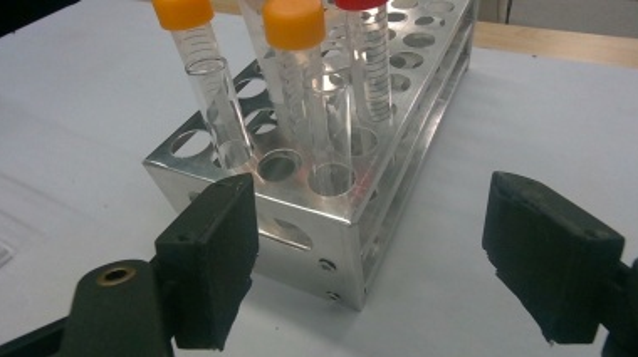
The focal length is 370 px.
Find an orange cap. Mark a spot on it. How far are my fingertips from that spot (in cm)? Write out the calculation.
Where the fingertips would meet: pixel (374, 222), depth ≈ 11.2 cm
Orange cap: pixel (294, 25), depth ≈ 11.7 cm
Ahead = object depth - fingertip depth = 11.7 - 11.2 = 0.5 cm
Right of the fingertips ≈ -2.5 cm
Down from the fingertips ≈ -6.3 cm
Total distance = sqrt(ahead^2 + right^2 + down^2) = sqrt(0.5^2 + (-2.5)^2 + (-6.3)^2) = 6.8 cm
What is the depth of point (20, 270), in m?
0.217
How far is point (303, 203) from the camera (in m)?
0.137
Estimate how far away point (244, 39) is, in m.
0.397
